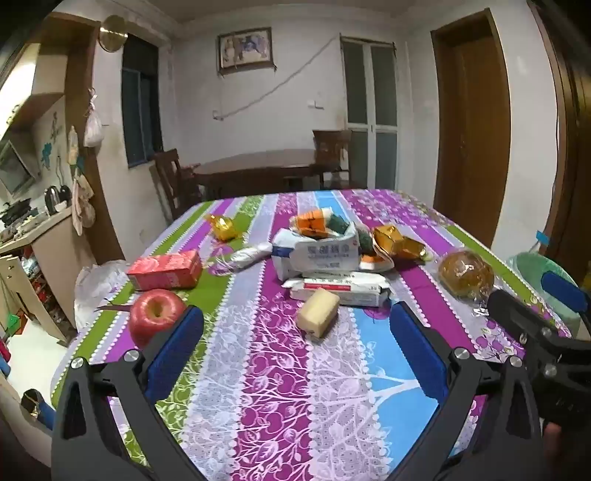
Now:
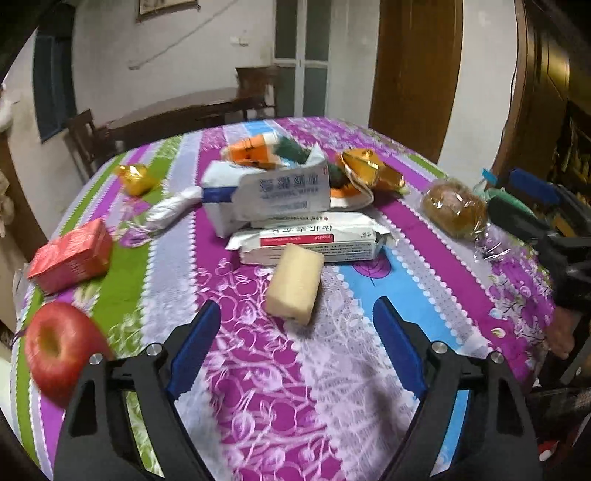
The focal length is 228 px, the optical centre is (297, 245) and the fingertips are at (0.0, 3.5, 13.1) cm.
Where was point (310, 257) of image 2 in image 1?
[330, 296]
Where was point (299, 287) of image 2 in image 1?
[318, 312]
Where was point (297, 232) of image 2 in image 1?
[328, 282]
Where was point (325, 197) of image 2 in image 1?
[353, 261]
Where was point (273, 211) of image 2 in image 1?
[316, 267]
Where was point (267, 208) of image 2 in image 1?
[312, 265]
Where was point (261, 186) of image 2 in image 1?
[308, 250]
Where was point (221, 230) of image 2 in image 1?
[281, 275]
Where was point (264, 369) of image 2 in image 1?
[285, 356]
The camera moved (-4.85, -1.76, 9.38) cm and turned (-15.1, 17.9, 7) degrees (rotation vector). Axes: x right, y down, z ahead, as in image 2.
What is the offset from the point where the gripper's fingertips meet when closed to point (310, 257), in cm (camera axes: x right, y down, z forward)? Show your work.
Match in image 1: (330, 296)
Lens distortion: small
Corrected for the turn = (330, 296) rotated by (15.1, -17.9, -7) degrees = (260, 235)
Disparity in x = 260 - 310 = -50 px
Pixels from centre = 260 - 297 = -37 px
Depth = (focal length × move right - pixels from centre × move ahead) / disparity = (228 × (-4.85) - (-37) × 9.38) / (-50) = (-1105.8 - (-347.06)) / (-50) = -758.74 / (-50) = 15.2 cm
Right of the camera = (x - centre x) × depth / focal length = (310 - 297) × 15.2 / 228 = 0.9 cm
Down from the camera = (y - centre y) × depth / focal length = (257 - 245) × 15.2 / 228 = 0.8 cm
Offset = (right, down, depth) - fingertips = (0.9, 0.8, 15.2) - (0.0, 3.5, 13.1) = (0.9, -2.7, 2.1) cm
Would the fingertips close on that exact spot? no
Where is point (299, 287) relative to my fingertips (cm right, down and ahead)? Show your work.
Match in image 1: (318, 312)
Lens distortion: small
Corrected for the turn = (318, 312) rotated by (15.1, -17.9, -7) degrees = (251, 252)
Disparity in x = 251 - 299 = -48 px
Pixels from centre = 251 - 297 = -46 px
Depth = (focal length × move right - pixels from centre × move ahead) / disparity = (228 × (-4.85) - (-46) × 9.38) / (-48) = (-1105.8 - (-431.48)) / (-48) = -674.32 / (-48) = 14.0 cm
Right of the camera = (x - centre x) × depth / focal length = (299 - 297) × 14.0 / 228 = 0.1 cm
Down from the camera = (y - centre y) × depth / focal length = (287 - 245) × 14.0 / 228 = 2.6 cm
Offset = (right, down, depth) - fingertips = (0.1, 2.6, 14.0) - (0.0, 3.5, 13.1) = (0.1, -0.9, 0.9) cm
Would the fingertips close on that exact spot? maybe
